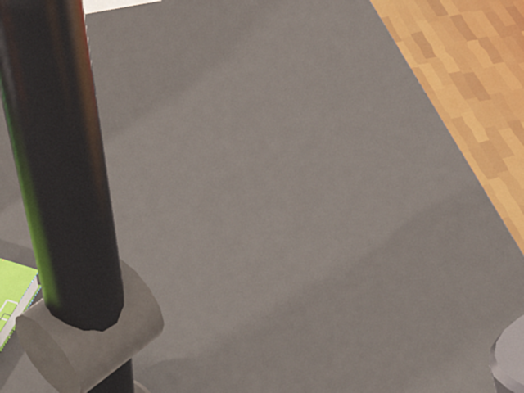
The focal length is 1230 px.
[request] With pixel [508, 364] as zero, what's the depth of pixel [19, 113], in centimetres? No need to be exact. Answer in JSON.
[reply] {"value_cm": 21}
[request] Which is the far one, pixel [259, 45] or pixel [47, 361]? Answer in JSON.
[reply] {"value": "pixel [259, 45]"}
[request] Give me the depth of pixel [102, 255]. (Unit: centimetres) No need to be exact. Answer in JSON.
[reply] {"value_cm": 61}
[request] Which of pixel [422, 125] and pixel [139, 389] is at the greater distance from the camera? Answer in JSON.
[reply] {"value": "pixel [422, 125]"}
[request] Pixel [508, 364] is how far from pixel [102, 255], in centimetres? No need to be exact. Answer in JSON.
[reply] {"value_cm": 31}
